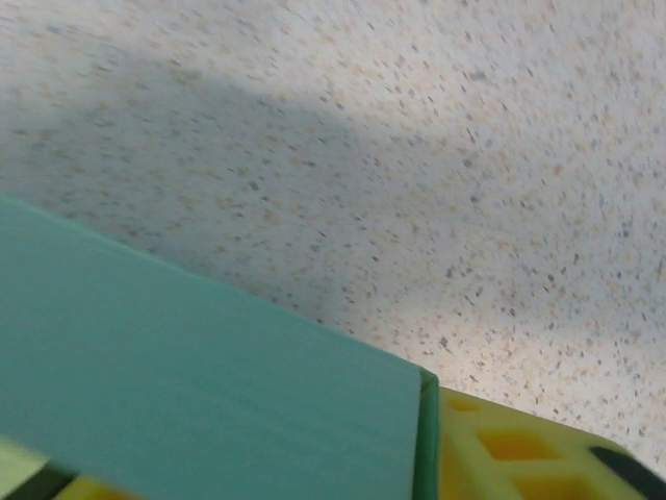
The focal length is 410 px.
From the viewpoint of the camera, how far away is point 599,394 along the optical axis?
0.605ft

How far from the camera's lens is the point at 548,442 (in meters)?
0.066

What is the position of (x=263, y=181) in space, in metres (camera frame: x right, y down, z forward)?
(-0.033, -0.033, 0.188)

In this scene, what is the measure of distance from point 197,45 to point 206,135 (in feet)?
0.149

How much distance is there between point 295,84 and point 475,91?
0.285 ft

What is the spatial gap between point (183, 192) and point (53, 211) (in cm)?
5.9

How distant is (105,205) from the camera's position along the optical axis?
0.184 meters

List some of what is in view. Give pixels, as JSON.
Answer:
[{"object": "paper box", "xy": [209, 386]}]

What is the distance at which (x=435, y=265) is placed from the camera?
18.7 centimetres

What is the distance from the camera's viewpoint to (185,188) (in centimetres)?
18.6

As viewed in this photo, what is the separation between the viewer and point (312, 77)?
0.635 feet

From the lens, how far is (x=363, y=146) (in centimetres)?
19.1

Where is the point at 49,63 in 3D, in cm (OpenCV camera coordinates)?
(-13.4, -9.0, 18.9)

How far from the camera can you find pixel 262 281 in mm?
184

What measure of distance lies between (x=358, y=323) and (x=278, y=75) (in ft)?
0.401
